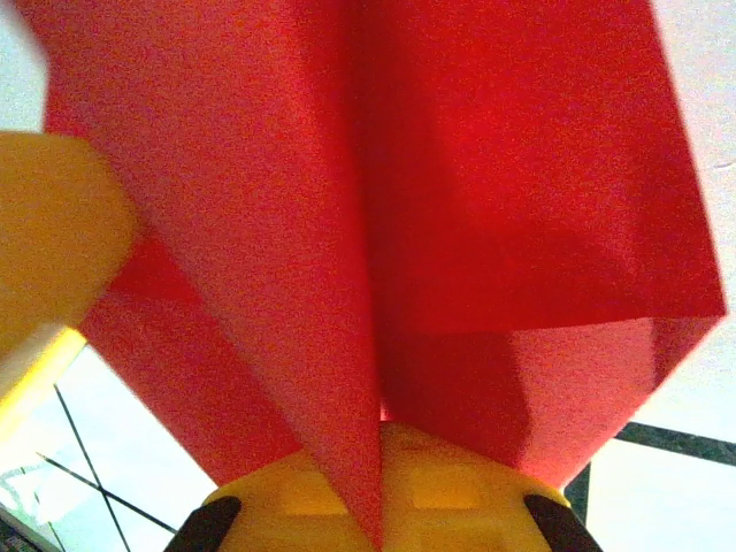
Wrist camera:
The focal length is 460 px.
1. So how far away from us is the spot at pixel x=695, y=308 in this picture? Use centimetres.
6.0 cm
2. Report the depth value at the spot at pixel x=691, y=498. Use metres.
0.070 m
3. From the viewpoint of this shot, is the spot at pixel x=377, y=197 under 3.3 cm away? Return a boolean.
false
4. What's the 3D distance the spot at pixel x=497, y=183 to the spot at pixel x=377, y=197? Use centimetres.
1.9 cm
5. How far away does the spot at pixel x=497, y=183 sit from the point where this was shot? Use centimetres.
6.6 cm
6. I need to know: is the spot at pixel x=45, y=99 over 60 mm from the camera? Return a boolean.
true
